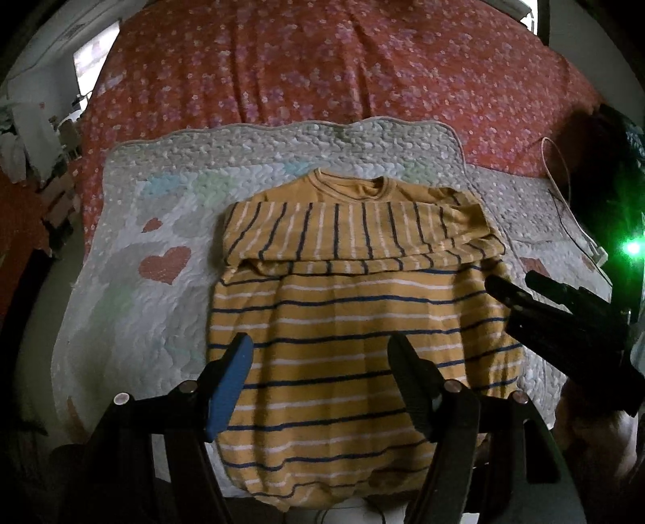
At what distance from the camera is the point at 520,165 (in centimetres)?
48.2

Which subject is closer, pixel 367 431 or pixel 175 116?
pixel 367 431

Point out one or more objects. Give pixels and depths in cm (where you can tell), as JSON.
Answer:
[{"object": "red flowered bedsheet", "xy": [322, 60], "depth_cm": 33.8}, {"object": "green light", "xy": [631, 247]}, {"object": "quilted mat", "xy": [161, 225], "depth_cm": 37.6}]

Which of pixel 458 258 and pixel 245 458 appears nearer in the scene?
pixel 245 458

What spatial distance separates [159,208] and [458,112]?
26.54 inches

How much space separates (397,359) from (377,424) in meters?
0.131

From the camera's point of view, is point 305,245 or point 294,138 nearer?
point 305,245

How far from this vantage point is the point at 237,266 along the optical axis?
0.280 m

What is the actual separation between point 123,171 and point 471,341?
70.4cm

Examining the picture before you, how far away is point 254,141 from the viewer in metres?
0.420

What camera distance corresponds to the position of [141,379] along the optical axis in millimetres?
199

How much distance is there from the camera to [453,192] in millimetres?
368

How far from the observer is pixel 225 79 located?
353 millimetres

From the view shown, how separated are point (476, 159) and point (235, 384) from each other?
640mm

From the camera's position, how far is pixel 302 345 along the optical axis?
0.718 ft

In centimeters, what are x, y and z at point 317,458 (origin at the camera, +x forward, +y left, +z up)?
(17.4, 0.3, -16.8)

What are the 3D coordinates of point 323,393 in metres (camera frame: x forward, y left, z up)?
(0.198, -0.002, -0.108)

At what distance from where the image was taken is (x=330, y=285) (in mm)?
263
